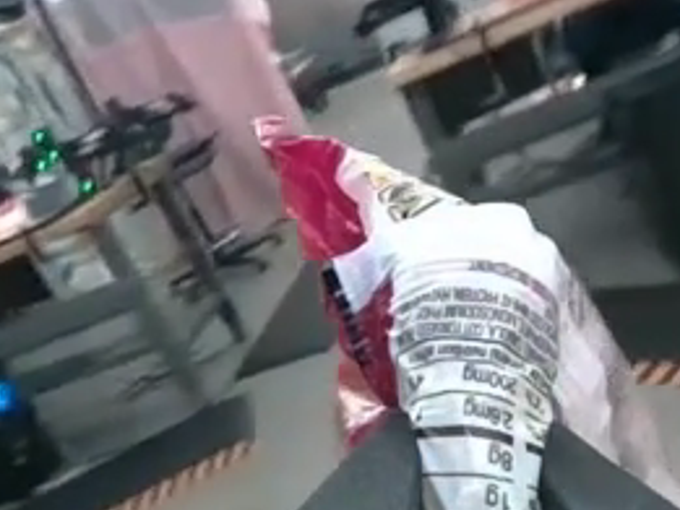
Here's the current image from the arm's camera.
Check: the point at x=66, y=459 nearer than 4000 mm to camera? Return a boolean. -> true
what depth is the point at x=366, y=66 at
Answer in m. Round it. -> 4.70 m
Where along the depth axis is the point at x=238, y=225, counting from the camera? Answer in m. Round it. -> 5.08 m
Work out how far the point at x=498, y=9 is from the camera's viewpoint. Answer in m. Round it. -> 2.61 m
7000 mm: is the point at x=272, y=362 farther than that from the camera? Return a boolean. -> false
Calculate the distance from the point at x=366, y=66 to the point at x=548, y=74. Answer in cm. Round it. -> 217 cm
